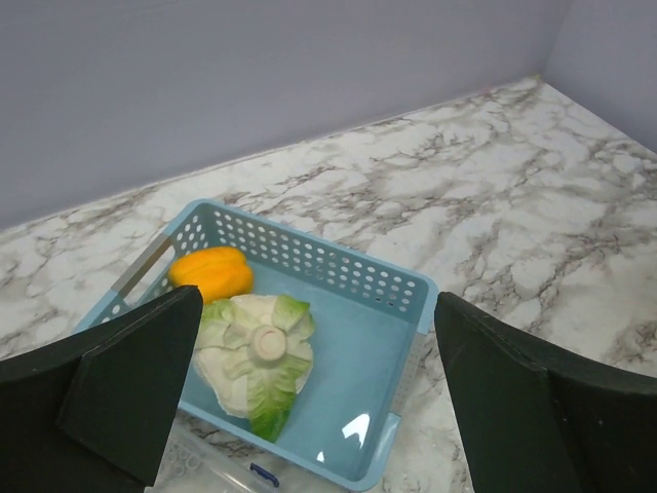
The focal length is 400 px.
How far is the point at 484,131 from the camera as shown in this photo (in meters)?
0.71

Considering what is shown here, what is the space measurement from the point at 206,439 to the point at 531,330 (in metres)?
0.38

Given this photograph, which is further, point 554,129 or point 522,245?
point 554,129

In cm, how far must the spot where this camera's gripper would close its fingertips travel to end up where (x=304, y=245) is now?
30.5

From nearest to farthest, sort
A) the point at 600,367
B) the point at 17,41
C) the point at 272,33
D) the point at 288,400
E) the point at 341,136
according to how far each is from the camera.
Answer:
the point at 600,367, the point at 288,400, the point at 17,41, the point at 272,33, the point at 341,136

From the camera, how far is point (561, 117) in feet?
2.47

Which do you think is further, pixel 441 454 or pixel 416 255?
pixel 416 255

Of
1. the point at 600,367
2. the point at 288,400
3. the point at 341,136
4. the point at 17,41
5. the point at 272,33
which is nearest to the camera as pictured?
the point at 600,367

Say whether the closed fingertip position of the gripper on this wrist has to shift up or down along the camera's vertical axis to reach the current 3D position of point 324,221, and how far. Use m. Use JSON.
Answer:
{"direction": "up", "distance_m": 0.061}

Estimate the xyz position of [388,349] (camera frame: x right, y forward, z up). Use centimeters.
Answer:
(6.4, 44.8, -10.9)

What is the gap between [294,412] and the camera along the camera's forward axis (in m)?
0.40

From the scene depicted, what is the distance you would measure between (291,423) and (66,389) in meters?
0.35

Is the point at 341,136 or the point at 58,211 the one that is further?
the point at 341,136

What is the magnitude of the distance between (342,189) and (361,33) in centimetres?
23.4

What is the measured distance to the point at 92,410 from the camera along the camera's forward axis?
0.275ft

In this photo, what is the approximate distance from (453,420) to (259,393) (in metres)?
0.20

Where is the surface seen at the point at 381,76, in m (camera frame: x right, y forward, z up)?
(0.084, 0.671, 0.293)

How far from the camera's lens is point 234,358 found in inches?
13.98

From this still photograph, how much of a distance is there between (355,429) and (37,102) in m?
0.51

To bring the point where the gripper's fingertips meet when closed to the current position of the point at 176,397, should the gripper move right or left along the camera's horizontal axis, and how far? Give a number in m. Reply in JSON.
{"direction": "left", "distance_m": 0.043}

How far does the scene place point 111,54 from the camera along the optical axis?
46.4cm

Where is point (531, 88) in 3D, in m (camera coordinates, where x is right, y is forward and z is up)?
(0.409, 0.814, 0.332)

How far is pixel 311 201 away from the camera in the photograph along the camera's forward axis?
59.2 cm

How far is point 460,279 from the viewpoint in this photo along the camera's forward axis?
0.51 metres

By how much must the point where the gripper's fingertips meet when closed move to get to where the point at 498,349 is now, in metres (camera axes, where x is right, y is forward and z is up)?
(0.045, -0.058, -0.004)

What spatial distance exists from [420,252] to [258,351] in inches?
10.87

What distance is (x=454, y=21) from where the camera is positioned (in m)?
0.66
